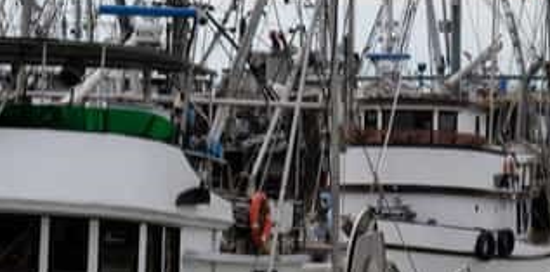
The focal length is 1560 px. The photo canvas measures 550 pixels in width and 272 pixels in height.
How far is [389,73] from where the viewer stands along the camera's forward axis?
35.4 metres

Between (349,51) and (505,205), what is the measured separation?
34.6ft

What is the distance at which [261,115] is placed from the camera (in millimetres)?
31431

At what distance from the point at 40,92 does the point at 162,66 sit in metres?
1.41

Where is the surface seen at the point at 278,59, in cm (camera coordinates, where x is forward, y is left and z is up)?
(2669, -6, 130)

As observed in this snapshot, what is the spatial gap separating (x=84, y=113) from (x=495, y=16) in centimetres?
2081

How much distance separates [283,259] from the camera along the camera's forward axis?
694 inches

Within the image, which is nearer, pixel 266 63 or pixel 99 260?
pixel 99 260

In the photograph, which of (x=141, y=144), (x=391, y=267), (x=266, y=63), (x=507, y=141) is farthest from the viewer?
(x=507, y=141)

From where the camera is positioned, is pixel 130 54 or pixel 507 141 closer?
pixel 130 54

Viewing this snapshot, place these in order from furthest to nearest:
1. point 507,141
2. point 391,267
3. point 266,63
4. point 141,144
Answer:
1. point 507,141
2. point 266,63
3. point 391,267
4. point 141,144

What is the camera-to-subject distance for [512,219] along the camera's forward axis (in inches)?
1177

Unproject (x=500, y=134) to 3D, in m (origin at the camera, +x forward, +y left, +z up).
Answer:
(32.15, -4.66, 0.03)

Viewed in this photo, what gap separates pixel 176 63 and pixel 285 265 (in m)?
2.70

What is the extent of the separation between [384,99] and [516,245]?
368 centimetres

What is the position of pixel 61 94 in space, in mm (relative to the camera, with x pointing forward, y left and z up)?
(17645, 2385, 467)

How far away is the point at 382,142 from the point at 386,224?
2.83 m

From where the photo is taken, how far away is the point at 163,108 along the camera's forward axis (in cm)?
1834

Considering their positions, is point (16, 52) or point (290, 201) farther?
point (290, 201)

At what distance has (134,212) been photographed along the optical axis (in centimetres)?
1517

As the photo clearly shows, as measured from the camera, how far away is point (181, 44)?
70.6 ft

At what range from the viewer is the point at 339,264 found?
1754cm

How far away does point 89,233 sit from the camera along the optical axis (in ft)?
50.4
